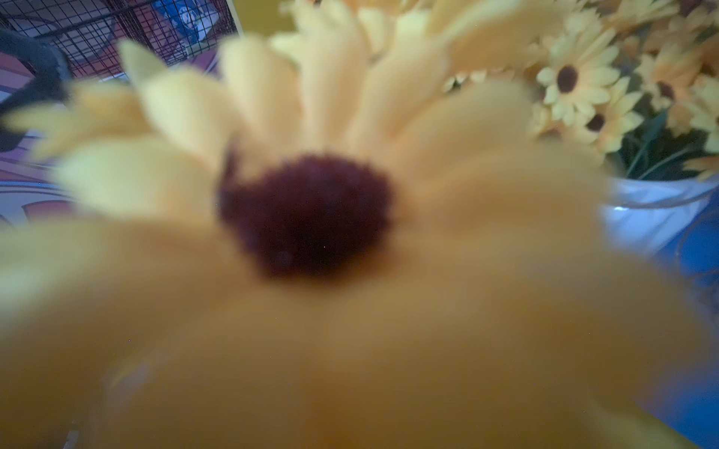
[request] Camera-to-spot at pixel (209, 30) range?
[reply] ~37.2cm.
[request] Estimate how far from the lens the spot at pixel (153, 19) is.
[reply] ~35.2cm.
[request] What's the camera's distance to the spot at pixel (577, 64)?
[reply] ~11.9cm.
[request] What is the depth value of the spot at pixel (618, 84)?
[reply] ~11.3cm.
